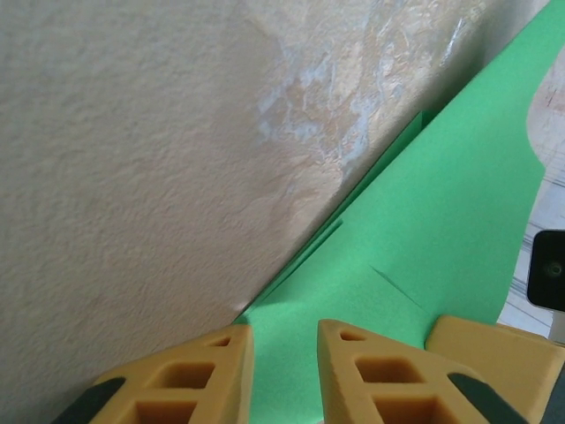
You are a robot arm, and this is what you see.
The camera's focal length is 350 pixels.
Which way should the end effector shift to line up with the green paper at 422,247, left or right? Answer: right
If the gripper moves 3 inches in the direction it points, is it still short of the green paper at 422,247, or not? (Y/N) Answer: N
